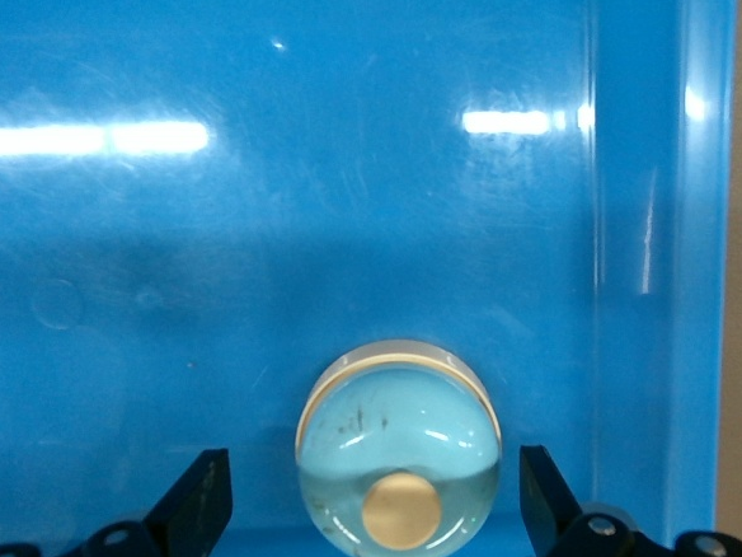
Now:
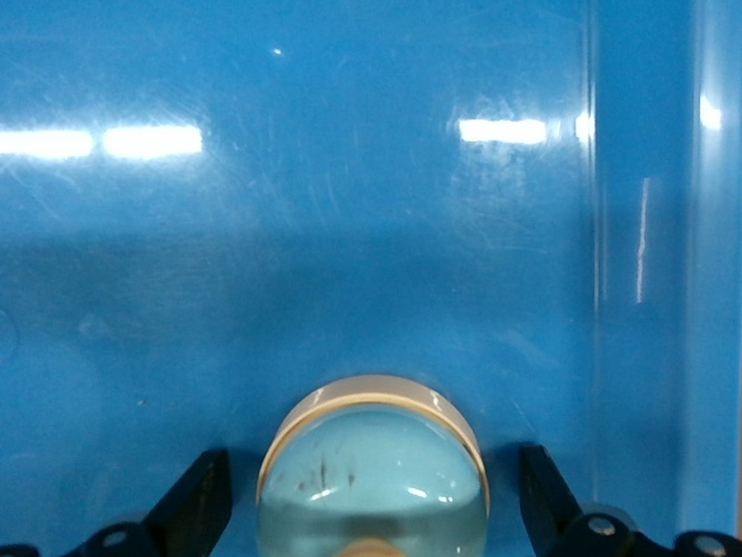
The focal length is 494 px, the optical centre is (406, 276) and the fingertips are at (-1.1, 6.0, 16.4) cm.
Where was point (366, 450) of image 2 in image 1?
[396, 399]
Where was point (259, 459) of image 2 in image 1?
[295, 416]
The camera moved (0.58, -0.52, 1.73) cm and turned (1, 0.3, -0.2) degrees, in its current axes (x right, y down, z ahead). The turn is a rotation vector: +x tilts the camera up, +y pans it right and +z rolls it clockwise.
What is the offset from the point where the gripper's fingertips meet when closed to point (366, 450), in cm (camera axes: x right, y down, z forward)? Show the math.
Same point in image 1: (396, 399)
Lens distortion: small
With the camera's turn undone = (396, 399) rotated by (-1, -0.3, 0.2) degrees = (393, 408)
Parallax in y = 408 - 450 = -42 px
Pixels from centre = 408 - 276 = 132 px
Depth = (focal length * move down - pixels from centre * move ahead) / parallax = (494 * (-0.52) - 132 * 1.73) / (-42) = (-256.88 - 228.36) / (-42) = -485.24 / (-42) = 11.6 cm
Right of the camera = (x - centre x) * depth / focal length = (366 - 406) * 11.6 / 494 = -0.9 cm
Down from the camera = (y - centre y) * depth / focal length = (450 - 276) * 11.6 / 494 = 4.1 cm
From the fingertips = (right, down, depth) - fingertips = (-0.9, 4.1, 11.6) - (-1.1, 6.0, 16.4) = (0.2, -1.9, -4.8) cm
Between the fingers? no
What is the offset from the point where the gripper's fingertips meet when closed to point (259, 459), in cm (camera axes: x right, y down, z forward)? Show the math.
Same point in image 1: (295, 416)
Lens distortion: small
With the camera's turn undone = (295, 416) rotated by (-1, -0.3, 0.2) degrees = (291, 425)
Parallax in y = 425 - 459 = -34 px
Pixels from centre = 425 - 276 = 149 px
Depth = (focal length * move down - pixels from centre * move ahead) / parallax = (494 * (-0.52) - 149 * 1.73) / (-34) = (-256.88 - 257.77) / (-34) = -514.65 / (-34) = 15.1 cm
Right of the camera = (x - centre x) * depth / focal length = (259 - 406) * 15.1 / 494 = -4.5 cm
Down from the camera = (y - centre y) * depth / focal length = (459 - 276) * 15.1 / 494 = 5.6 cm
From the fingertips = (right, down, depth) - fingertips = (-4.5, 5.6, 15.1) - (-1.1, 6.0, 16.4) = (-3.4, -0.4, -1.3) cm
Between the fingers? maybe
